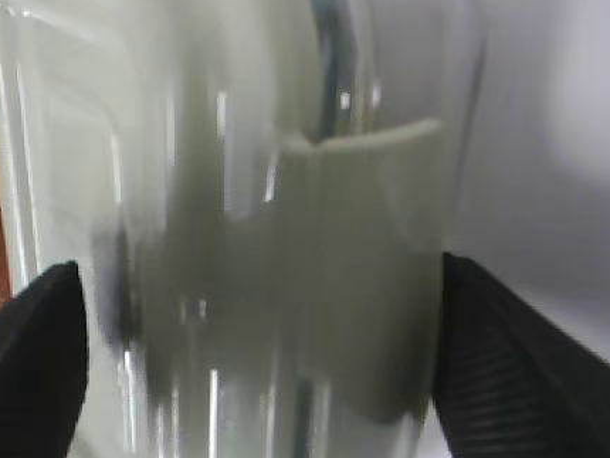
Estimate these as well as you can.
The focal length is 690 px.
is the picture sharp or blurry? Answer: pretty blurry
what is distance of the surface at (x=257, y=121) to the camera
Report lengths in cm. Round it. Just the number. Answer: 9
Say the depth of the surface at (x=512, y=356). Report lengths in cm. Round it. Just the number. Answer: 9
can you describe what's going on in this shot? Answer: it's a close-up of a shiny, see-through object with a pale greenish-grey tint, taking up most of the view. dark gripper fingers poke in at the lower left and lower right, and the right side of the background is a plain, blurry grey.
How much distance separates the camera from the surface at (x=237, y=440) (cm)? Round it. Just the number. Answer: 11
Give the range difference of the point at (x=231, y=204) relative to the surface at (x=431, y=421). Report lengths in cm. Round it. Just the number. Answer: -6
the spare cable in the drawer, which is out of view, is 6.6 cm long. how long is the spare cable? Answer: 6.6 cm
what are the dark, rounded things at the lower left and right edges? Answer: they look like the fingers of the gripper.
